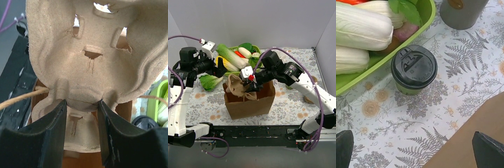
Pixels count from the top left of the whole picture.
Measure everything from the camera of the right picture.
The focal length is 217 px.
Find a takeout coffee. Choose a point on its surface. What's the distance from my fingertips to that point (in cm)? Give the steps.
Where the fingertips would meet: pixel (412, 136), depth ≈ 14.9 cm
Takeout coffee: pixel (414, 67), depth ≈ 40.9 cm
Ahead = object depth − fingertip depth = 40.9 − 14.9 = 26.0 cm
Right of the fingertips ≈ 0.0 cm
Down from the fingertips ≈ -9.9 cm
Straight-line distance = √(ahead² + right² + down²) = √(26.0² + 0.0² + (-9.9)²) = 27.8 cm
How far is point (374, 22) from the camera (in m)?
0.39
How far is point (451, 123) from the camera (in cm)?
51.6
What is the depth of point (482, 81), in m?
0.55
